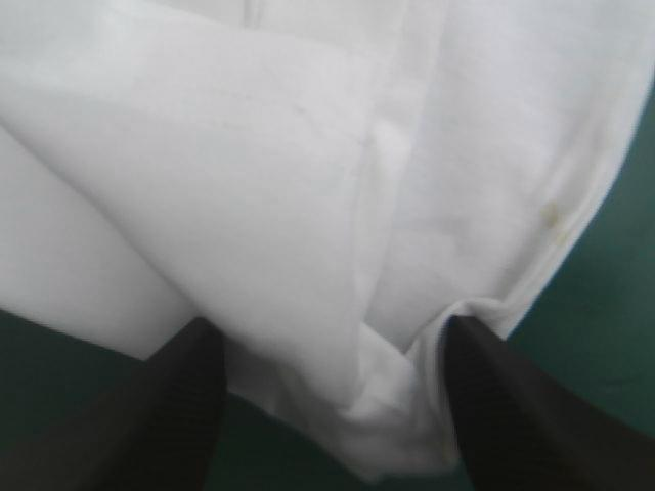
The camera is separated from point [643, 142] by 0.106 m.
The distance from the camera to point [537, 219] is 0.113 m.
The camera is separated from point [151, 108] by 0.113 m.
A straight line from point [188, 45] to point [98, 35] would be 0.020 m long.
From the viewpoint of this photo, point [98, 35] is 0.114 m away.
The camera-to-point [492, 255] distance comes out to 0.116 m.
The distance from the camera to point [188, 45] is 0.114 m.
